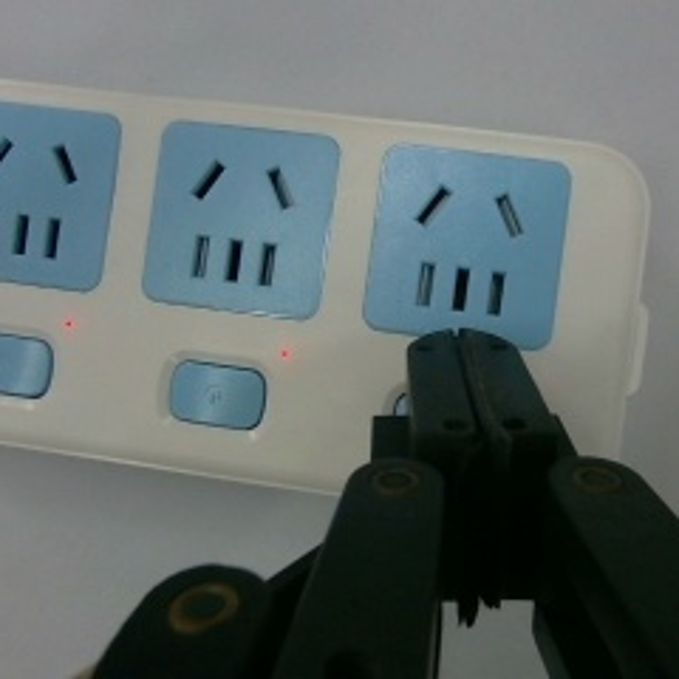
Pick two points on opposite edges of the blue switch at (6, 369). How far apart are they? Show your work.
Physical size ≈ 1.1 cm
Endpoints: (3, 391), (12, 335)
Size in the image = √((12 - 3)² + (391 - 335)²) = 57 px
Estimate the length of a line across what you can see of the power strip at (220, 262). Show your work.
Physical size ≈ 6.9 cm
Endpoints: (199, 469), (237, 106)
Size in the image = √((237 - 199)² + (469 - 106)²) = 365 px
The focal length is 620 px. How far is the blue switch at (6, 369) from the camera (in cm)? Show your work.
Distance from the camera = focal length · physical size / size in the image = 620 · 1.1 / 57 = 12.0 cm
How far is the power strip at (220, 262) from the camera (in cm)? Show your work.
Distance from the camera = focal length · physical size / size in the image = 620 · 6.9 / 365 = 11.7 cm
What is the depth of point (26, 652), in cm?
14.6
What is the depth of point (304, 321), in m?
0.11
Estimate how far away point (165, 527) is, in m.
0.14
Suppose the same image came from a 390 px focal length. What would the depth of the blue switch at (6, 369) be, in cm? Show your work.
Distance from the camera = focal length · physical size / size in the image = 390 · 1.1 / 57 = 7.5 cm
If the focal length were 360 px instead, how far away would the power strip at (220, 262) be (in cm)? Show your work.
Distance from the camera = focal length · physical size / size in the image = 360 · 6.9 / 365 = 6.8 cm
